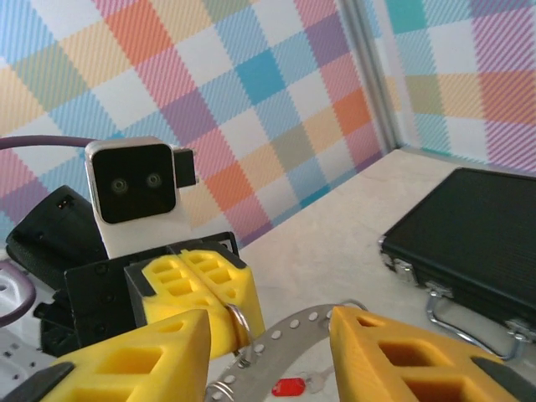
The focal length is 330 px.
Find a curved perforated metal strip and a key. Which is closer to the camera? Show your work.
Curved perforated metal strip: pixel (278, 347), depth ≈ 11.6 cm
Key: pixel (315, 380), depth ≈ 41.4 cm
Depths: 11.6 < 41.4
Answer: curved perforated metal strip
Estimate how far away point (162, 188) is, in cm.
18.4
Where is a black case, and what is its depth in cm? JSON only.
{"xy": [466, 240], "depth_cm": 40.6}
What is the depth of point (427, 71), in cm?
64.4
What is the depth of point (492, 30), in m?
0.49
